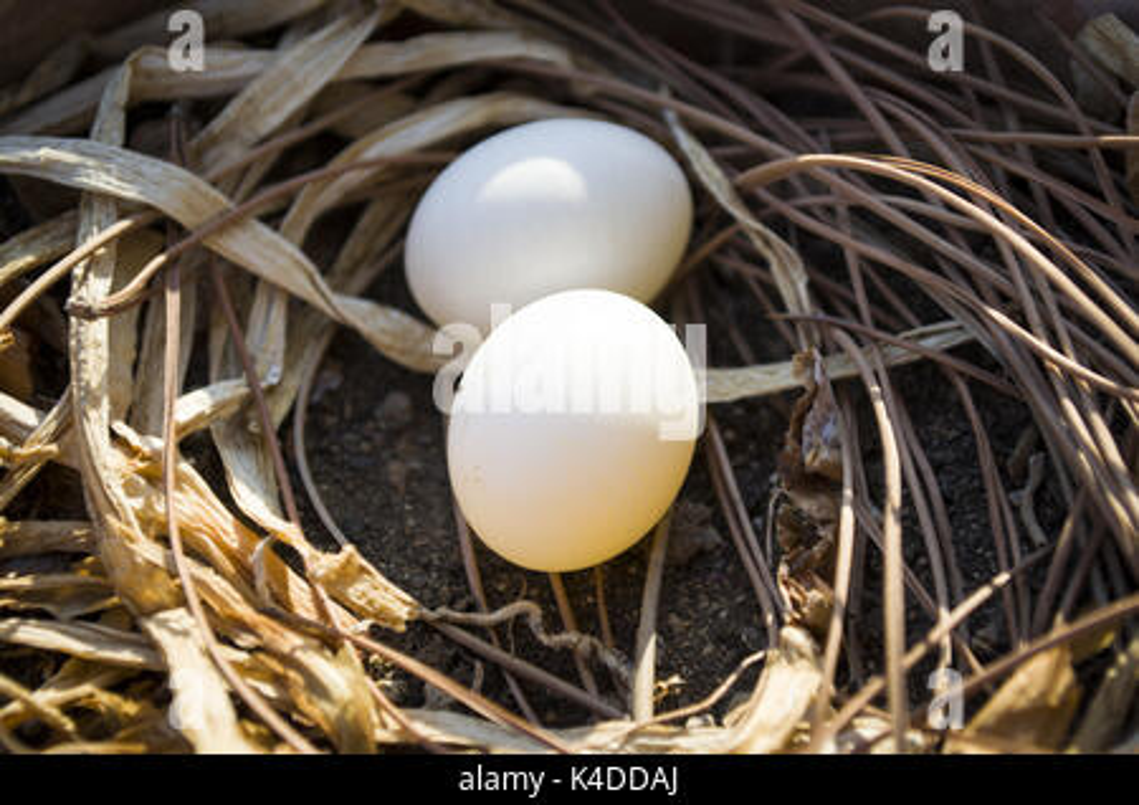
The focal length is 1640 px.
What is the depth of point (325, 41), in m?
0.246
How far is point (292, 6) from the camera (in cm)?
24.9
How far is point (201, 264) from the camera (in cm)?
24.0
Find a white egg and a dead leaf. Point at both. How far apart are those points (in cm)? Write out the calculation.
White egg: pixel (547, 221), depth: about 22.4 cm
Dead leaf: pixel (1028, 707), depth: about 18.5 cm
Difference in the image plane: about 8.1 cm
Depth difference = 22.4 - 18.5 = 3.9 cm
Distance = sqrt(difference in the image plane^2 + depth difference^2) = sqrt(8.1^2 + 3.9^2) = 9.0 cm
